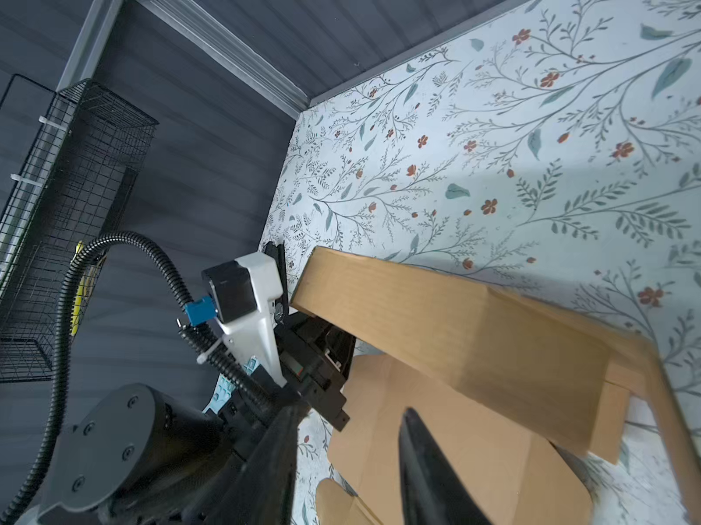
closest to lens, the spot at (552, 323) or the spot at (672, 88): spot at (552, 323)
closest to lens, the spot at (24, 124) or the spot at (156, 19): spot at (24, 124)
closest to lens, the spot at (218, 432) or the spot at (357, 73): spot at (218, 432)
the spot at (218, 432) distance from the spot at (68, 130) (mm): 532
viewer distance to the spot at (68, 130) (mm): 458
